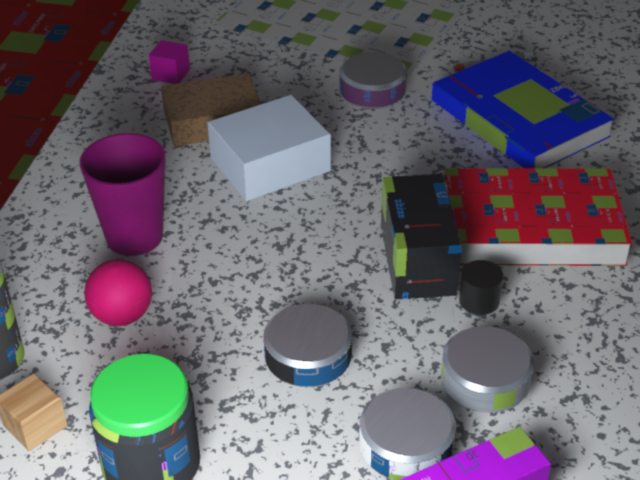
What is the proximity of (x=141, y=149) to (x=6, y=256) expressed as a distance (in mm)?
186

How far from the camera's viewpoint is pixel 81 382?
1085mm

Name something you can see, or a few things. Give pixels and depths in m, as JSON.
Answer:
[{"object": "can", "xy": [307, 345], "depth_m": 1.072}, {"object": "box", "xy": [205, 105], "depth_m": 1.365}]

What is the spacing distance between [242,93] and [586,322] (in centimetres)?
50.9

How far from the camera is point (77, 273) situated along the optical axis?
1.199 m

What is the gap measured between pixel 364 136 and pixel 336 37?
22.9cm

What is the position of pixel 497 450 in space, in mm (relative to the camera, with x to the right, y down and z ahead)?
(152, 180, 972)

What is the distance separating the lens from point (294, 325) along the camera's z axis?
42.96 inches

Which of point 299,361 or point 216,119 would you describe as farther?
point 216,119

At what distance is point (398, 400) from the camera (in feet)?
3.348

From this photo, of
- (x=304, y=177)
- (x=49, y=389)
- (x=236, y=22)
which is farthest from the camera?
(x=236, y=22)

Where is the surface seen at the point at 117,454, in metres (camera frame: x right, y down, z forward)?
(-0.167, 0.177, 0.938)

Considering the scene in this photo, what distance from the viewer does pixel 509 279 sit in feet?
3.897

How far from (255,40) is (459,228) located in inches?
19.26

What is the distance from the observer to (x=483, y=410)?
3.437 feet

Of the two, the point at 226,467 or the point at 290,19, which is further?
the point at 290,19

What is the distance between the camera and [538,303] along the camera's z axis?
116.1 centimetres

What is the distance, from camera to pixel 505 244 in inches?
46.70
